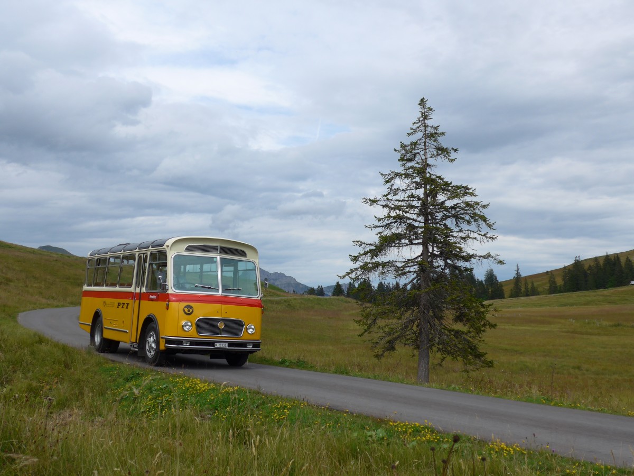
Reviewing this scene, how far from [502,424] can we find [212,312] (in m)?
7.84

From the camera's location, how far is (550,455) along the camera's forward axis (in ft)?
19.3

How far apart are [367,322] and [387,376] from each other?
7569mm

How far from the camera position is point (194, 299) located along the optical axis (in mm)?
13367

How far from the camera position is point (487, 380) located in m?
20.4

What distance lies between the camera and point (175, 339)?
1304cm

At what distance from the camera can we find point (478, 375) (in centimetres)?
2588

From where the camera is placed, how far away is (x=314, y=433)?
597 cm

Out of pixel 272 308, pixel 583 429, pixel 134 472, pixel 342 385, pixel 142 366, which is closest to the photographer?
pixel 134 472

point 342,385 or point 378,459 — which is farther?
point 342,385

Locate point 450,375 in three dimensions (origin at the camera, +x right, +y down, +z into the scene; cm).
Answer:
(632, 647, 2470)

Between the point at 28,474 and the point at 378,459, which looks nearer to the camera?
the point at 28,474

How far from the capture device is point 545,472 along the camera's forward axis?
513cm

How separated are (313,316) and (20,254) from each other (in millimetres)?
41324

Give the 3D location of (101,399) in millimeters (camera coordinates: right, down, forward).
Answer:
(-3927, 2937, 9531)

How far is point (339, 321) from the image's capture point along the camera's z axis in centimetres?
6044

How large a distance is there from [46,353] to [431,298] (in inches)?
524

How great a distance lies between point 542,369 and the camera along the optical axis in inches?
1186

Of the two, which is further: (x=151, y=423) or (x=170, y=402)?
(x=170, y=402)

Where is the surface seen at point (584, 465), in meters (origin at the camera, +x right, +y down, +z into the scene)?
(2.87, 2.44, 5.62)

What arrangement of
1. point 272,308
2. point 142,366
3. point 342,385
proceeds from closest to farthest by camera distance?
point 342,385 → point 142,366 → point 272,308

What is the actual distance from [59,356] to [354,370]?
26.7ft

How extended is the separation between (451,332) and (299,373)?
348 inches
